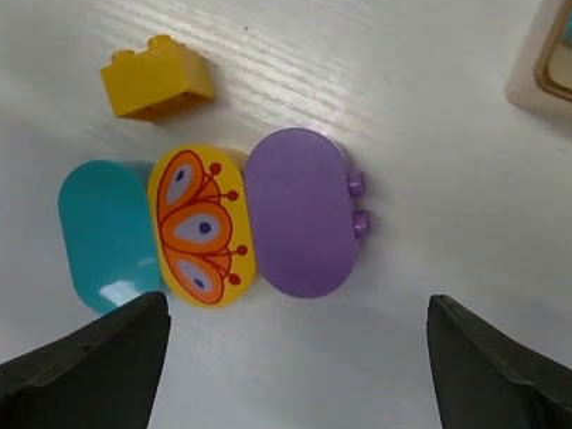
**Question:** Would swinging the camera right bring the small yellow studded brick at <153, 77> closer to the middle of the image?
**Answer:** no

**Question:** Of the left or right border of the picture, which does the tan wood-coloured box at <531, 84> sit away from?
**Answer:** left

**Question:** Which of the gripper's sides, left or right, faces the small yellow studded brick at <153, 77> from the wrist camera's view?
**Answer:** left

